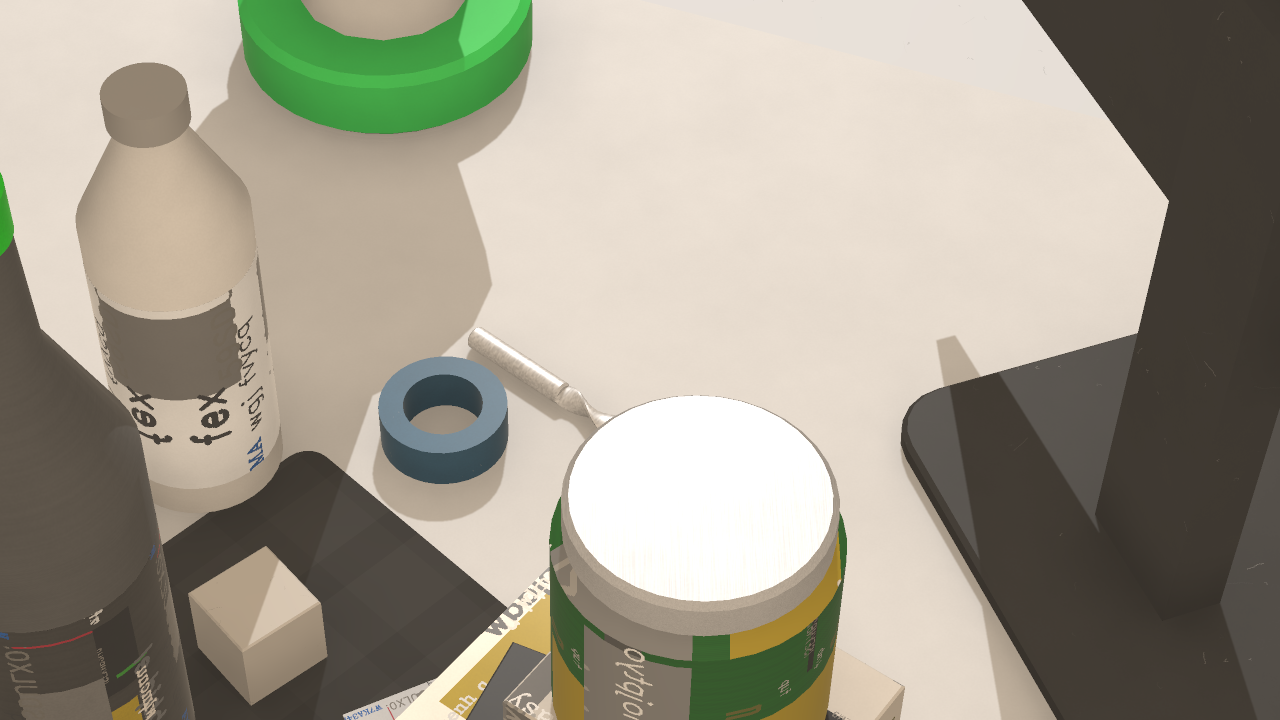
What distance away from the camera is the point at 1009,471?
3.344 feet

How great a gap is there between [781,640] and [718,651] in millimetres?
18

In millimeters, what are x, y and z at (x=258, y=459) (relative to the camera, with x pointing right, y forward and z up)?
(-150, 1005, -39)

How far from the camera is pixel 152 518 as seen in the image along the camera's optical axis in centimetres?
80.5

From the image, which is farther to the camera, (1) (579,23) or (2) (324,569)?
(1) (579,23)

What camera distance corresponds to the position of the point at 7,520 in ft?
2.469

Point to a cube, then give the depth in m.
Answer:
(258, 625), 0.930 m

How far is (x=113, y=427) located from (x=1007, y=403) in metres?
0.410

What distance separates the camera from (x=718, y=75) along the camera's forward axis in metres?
1.191

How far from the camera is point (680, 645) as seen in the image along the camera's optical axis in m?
0.700

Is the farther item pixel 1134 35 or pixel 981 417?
pixel 981 417

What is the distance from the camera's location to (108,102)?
34.77 inches

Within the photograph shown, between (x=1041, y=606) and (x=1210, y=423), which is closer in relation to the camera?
(x=1210, y=423)

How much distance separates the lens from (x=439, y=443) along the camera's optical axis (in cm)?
101.2

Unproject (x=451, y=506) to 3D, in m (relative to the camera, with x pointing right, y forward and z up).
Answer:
(-0.075, 1.015, -0.058)

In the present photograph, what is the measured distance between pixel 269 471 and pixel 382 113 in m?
0.204

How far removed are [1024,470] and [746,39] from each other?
0.290 metres

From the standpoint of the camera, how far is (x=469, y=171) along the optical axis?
114.5 cm
